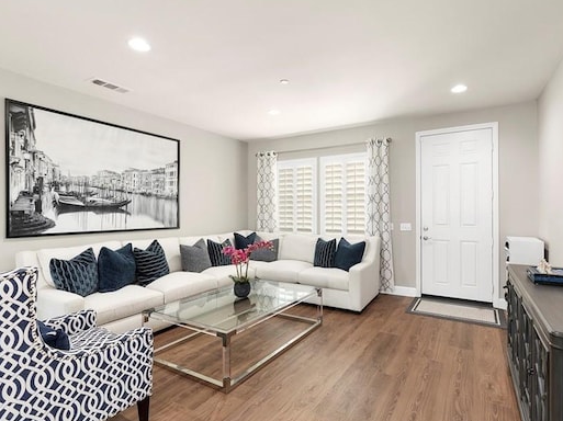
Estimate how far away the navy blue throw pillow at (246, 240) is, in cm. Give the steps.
Endpoints: (233, 235), (256, 235)
Actual size: about 39.6 cm
Size in pixels = 256 - 233 = 23 px
Focal length: about 300 px
Distance = focal length * actual size / size in pixels = 300 * 39.6 / 23 = 516.5 cm
